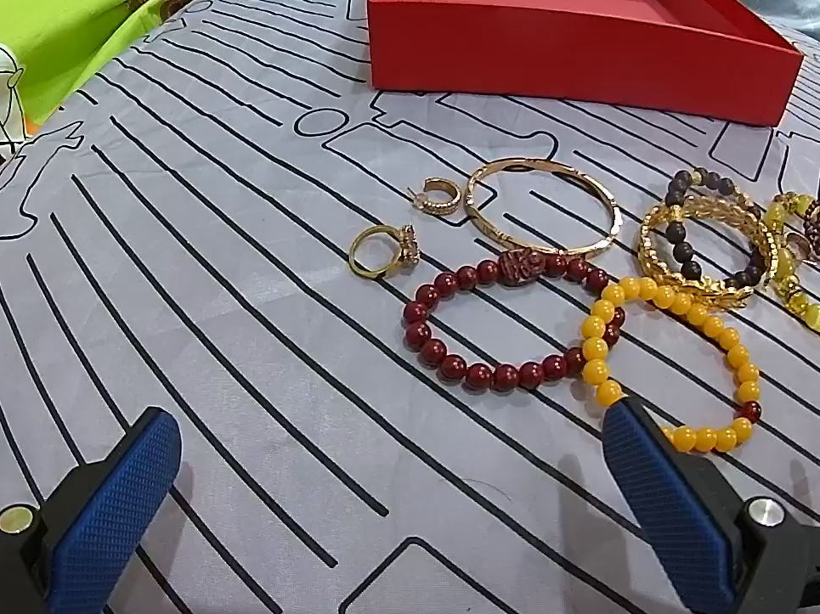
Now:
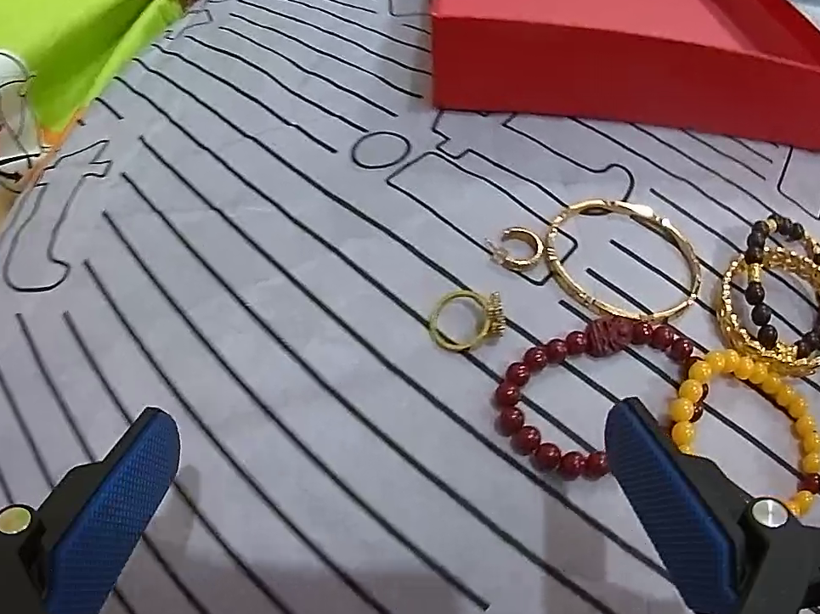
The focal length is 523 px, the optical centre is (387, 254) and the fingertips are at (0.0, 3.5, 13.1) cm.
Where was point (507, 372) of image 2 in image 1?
[416, 294]
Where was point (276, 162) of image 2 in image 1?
[228, 134]
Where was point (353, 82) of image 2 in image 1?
[305, 72]
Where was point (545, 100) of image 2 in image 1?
[477, 80]
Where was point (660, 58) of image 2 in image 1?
[584, 33]
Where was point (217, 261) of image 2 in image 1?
[167, 211]
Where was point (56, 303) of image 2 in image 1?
[22, 248]
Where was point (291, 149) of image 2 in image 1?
[242, 124]
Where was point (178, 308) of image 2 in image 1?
[127, 249]
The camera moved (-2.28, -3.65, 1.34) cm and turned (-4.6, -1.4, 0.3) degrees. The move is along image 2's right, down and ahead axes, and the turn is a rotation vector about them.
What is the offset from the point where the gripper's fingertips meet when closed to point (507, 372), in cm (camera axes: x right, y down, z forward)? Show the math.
Same point in image 1: (416, 294)
Lens distortion: small
Without the rotation = (416, 294) rotated by (4.6, 1.4, -0.3) degrees = (429, 252)
Parallax in y = 252 - 372 = -120 px
Pixels from centre = 252 - 254 = -2 px
Depth = (focal length · move down - pixels from centre · move ahead) / parallax = (523 · (-3.65) - (-2) · 1.34) / (-120) = (-1908.95 - (-2.68)) / (-120) = -1906.27 / (-120) = 15.9 cm
Right of the camera ≈ 3.8 cm
Down from the camera ≈ 3.7 cm
From the fingertips = (right, down, depth) - fingertips = (3.8, 3.7, 15.9) - (0.0, 3.5, 13.1) = (3.8, 0.2, 2.8) cm
Is that point where the fingertips would close? no
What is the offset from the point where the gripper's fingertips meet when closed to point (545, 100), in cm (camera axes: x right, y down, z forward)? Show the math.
Same point in image 1: (477, 80)
Lens distortion: small
Without the rotation = (477, 80) rotated by (4.6, 1.4, -0.3) degrees = (492, 31)
Parallax in y = 31 - 100 = -69 px
Pixels from centre = 31 - 254 = -223 px
Depth = (focal length · move down - pixels from centre · move ahead) / parallax = (523 · (-3.65) - (-223) · 1.34) / (-69) = (-1908.95 - (-298.82)) / (-69) = -1610.13 / (-69) = 23.3 cm
Right of the camera ≈ 7.5 cm
Down from the camera ≈ -7.3 cm
From the fingertips = (right, down, depth) - fingertips = (7.5, -7.3, 23.3) - (0.0, 3.5, 13.1) = (7.5, -10.8, 10.2) cm
Is that point where the fingertips would close? no
